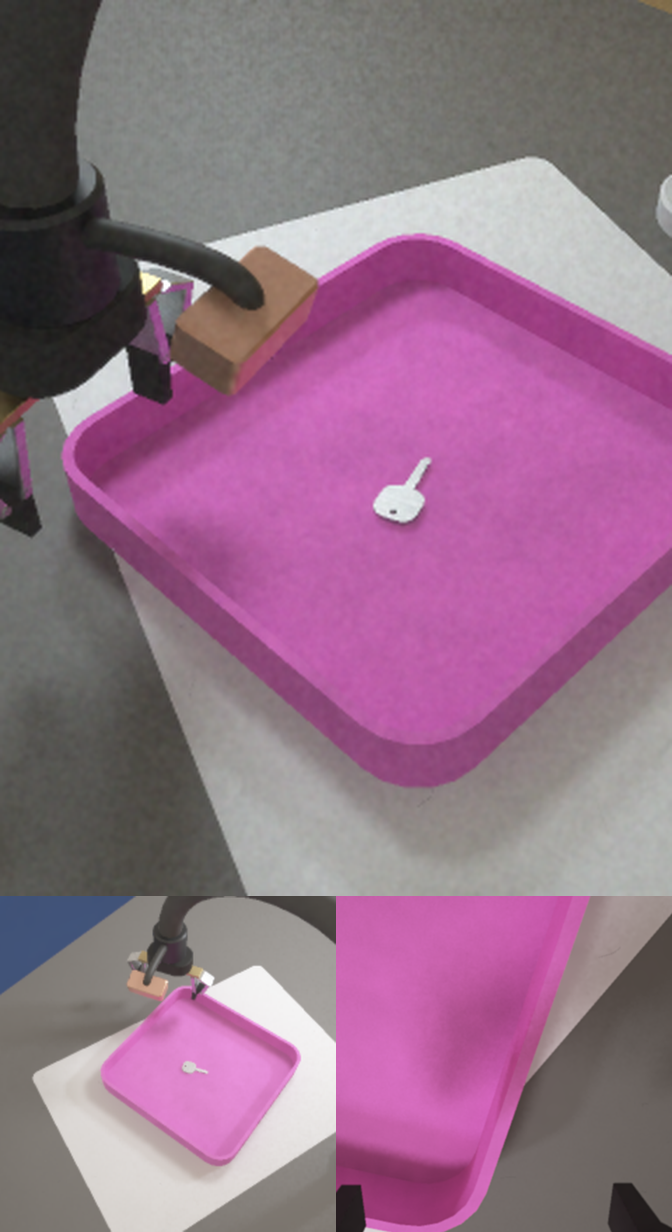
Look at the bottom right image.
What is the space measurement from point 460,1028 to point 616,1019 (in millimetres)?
84

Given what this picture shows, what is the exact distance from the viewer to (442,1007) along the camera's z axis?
0.174 m

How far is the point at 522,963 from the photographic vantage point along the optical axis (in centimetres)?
16.9

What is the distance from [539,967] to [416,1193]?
145 mm

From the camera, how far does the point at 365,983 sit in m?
0.168

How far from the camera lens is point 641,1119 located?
20.7 centimetres

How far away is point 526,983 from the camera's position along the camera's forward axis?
172 mm

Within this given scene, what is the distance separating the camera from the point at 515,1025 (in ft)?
0.590

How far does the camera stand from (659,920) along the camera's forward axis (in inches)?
6.63

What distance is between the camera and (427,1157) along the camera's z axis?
20.5 cm

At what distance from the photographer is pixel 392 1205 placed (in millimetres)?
190

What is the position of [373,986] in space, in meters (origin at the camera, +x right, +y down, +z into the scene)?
(-0.065, -0.039, 0.169)

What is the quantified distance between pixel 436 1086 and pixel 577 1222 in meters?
0.133

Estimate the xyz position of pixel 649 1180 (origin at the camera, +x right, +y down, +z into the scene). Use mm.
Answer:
(93, 74, 223)

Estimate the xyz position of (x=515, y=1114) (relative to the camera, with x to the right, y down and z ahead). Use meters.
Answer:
(0.007, 0.029, 0.202)
